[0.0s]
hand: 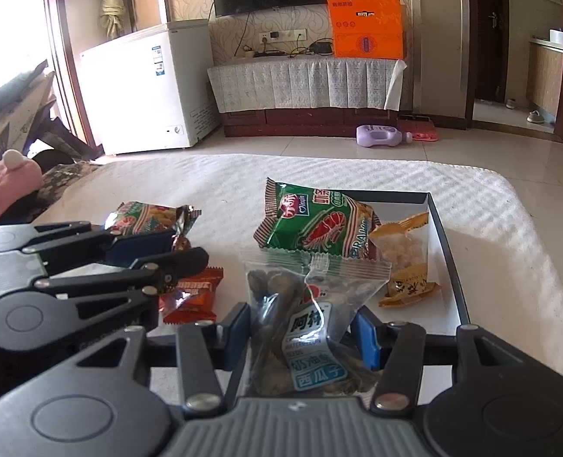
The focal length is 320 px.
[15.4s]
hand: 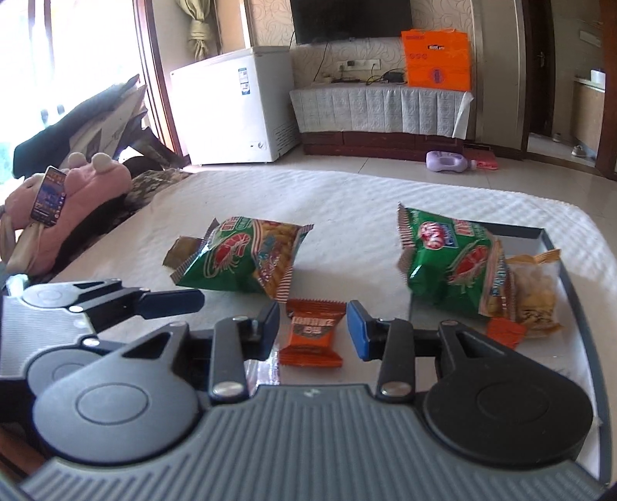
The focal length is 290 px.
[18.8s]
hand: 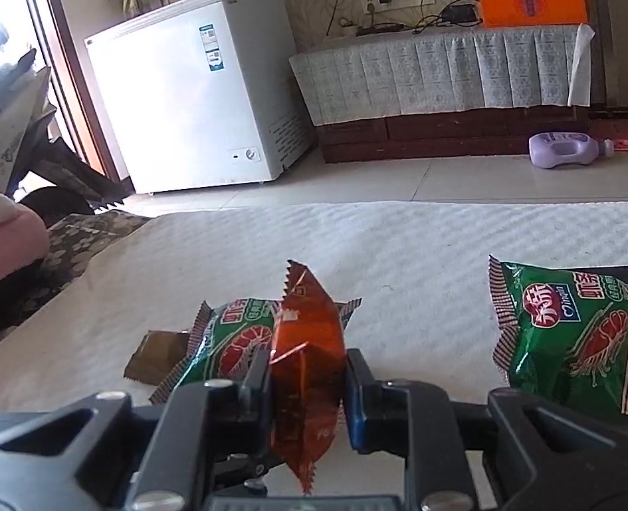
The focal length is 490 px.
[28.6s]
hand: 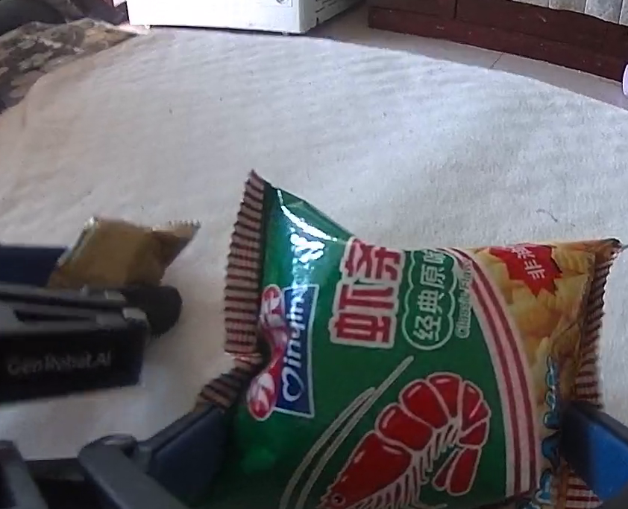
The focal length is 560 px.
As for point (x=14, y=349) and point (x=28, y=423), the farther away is point (x=28, y=423).
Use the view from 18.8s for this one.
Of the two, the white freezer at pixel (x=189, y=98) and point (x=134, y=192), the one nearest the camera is the white freezer at pixel (x=189, y=98).
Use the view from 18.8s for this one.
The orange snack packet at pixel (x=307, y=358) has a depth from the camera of 4.5 inches.
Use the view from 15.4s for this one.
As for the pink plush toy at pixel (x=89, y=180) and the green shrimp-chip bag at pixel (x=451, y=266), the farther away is the pink plush toy.
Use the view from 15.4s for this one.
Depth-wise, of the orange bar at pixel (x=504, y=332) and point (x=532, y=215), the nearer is the orange bar at pixel (x=504, y=332).
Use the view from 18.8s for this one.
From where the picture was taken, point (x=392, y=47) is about 69.3 inches away.
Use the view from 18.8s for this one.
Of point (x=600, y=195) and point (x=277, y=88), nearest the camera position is point (x=600, y=195).
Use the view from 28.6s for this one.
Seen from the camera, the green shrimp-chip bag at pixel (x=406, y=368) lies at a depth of 4.5 inches.
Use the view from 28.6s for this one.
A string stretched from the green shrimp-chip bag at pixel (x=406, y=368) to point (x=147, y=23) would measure 90.1 inches.
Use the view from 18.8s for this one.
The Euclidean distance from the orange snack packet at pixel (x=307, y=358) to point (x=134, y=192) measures 102.7 inches.
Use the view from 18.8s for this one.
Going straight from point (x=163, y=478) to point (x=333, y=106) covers 81.1 inches.
